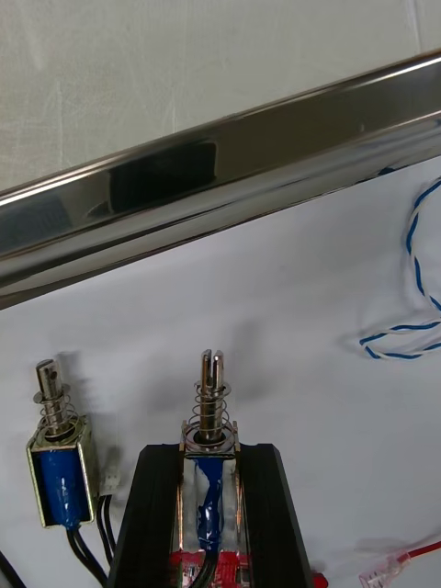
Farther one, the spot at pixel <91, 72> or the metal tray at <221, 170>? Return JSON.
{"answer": "spot at pixel <91, 72>"}
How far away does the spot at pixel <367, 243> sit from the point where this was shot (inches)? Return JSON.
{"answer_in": 4.4}
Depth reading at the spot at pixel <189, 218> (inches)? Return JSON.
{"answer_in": 3.5}
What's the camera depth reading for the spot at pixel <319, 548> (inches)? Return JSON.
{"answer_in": 5.5}
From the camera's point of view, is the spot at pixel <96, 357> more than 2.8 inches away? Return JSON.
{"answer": true}
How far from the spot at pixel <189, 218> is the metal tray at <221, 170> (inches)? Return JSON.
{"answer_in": 0.8}
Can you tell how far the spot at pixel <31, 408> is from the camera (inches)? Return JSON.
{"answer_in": 4.3}
